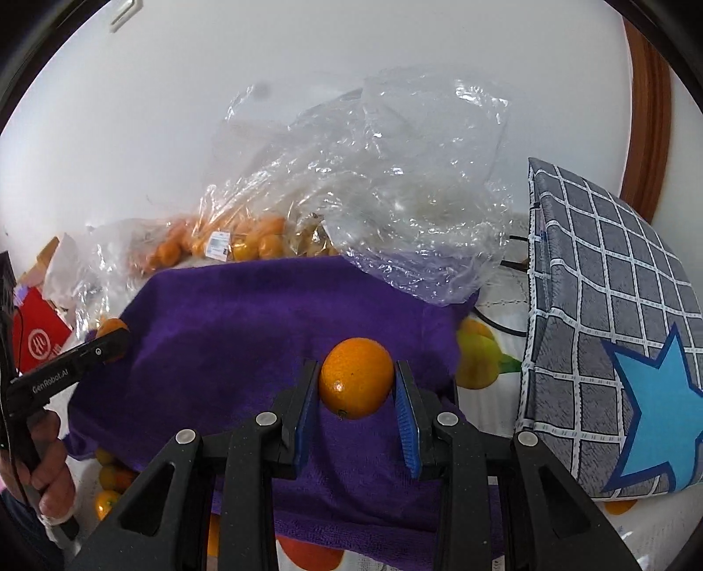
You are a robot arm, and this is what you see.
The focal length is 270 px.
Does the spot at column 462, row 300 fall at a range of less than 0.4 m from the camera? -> Yes
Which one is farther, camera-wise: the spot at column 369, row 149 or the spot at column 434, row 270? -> The spot at column 369, row 149
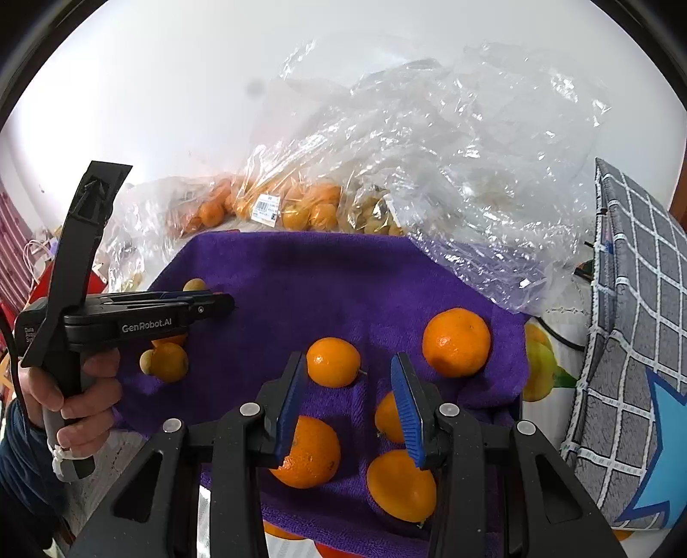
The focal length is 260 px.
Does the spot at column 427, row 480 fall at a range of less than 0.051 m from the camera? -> No
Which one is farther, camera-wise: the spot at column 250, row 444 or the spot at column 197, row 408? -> The spot at column 197, row 408
